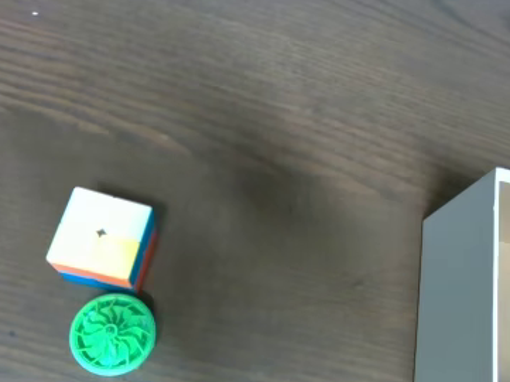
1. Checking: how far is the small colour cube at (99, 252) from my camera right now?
Roughly 27.6 cm
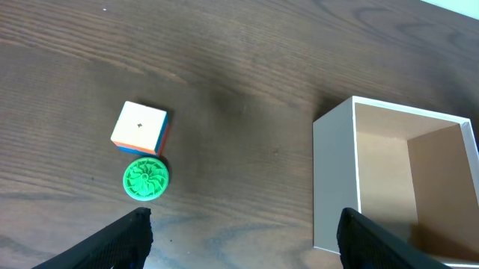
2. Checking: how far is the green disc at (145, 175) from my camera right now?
Roughly 28.8 cm
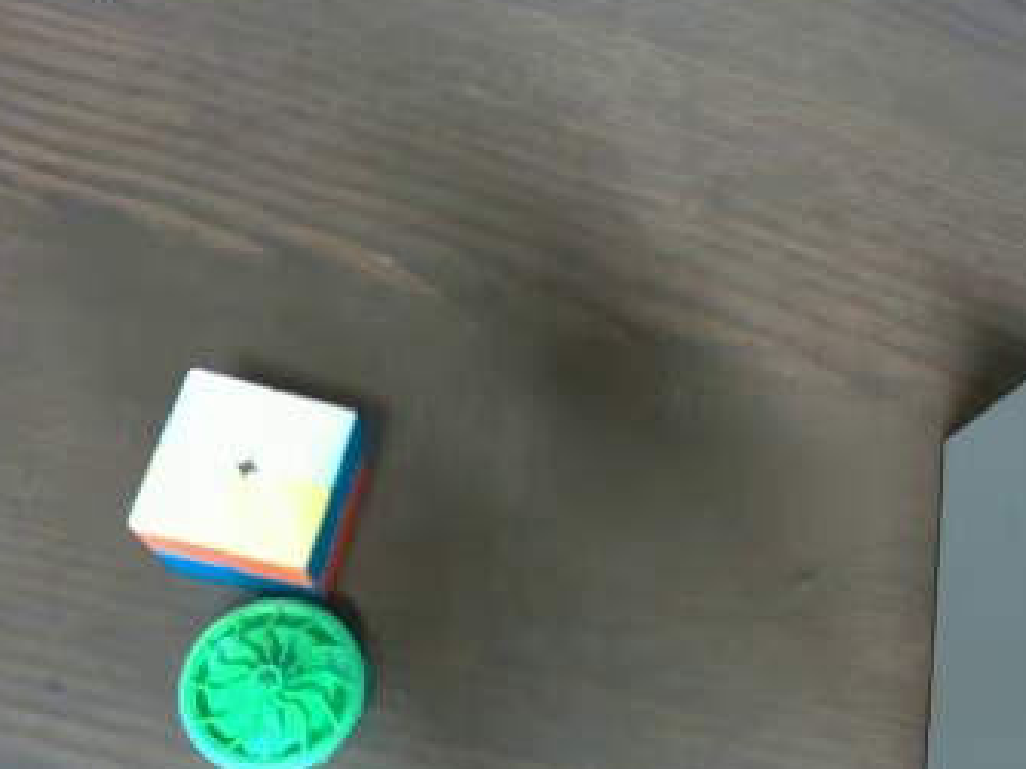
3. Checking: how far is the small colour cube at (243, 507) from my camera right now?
Roughly 27.7 cm
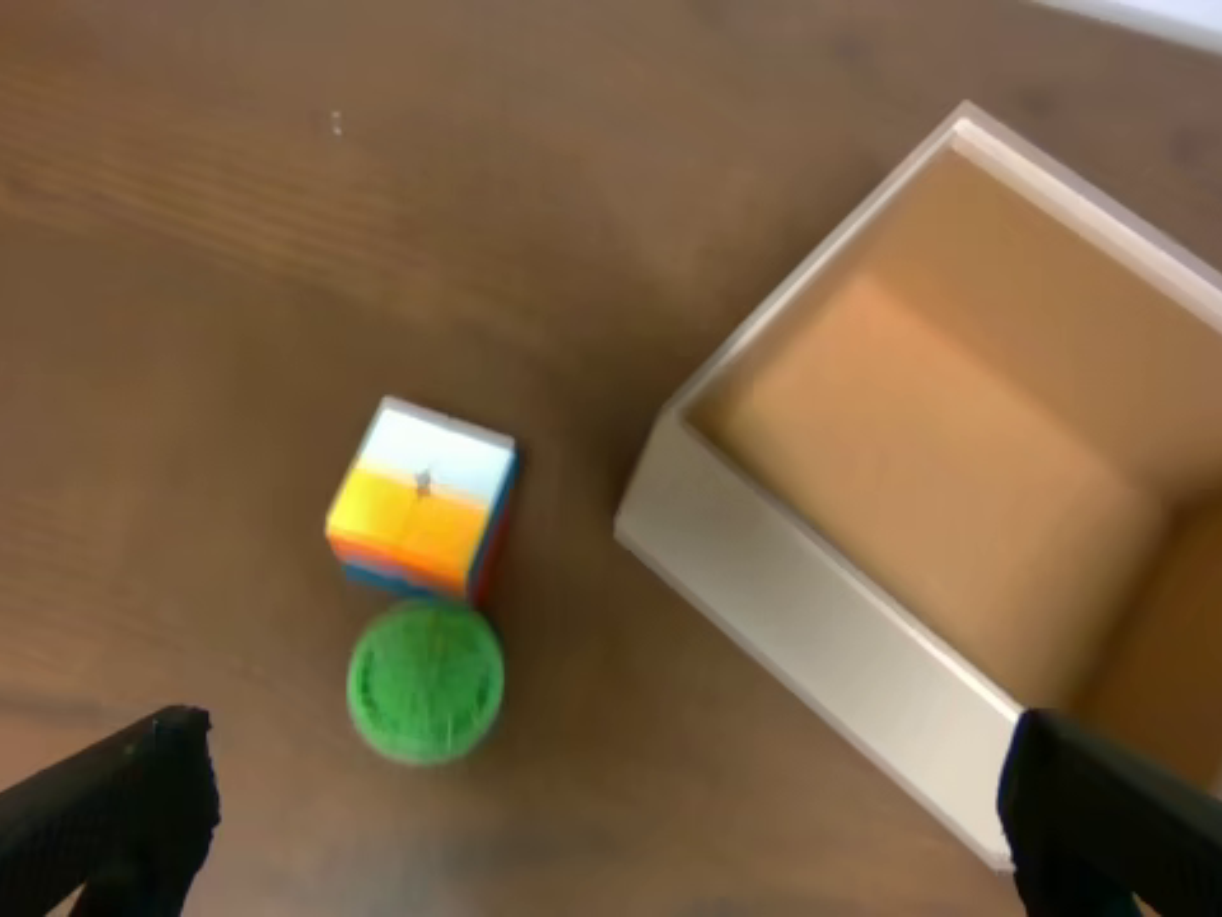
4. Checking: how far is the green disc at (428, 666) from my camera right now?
Roughly 27.6 cm
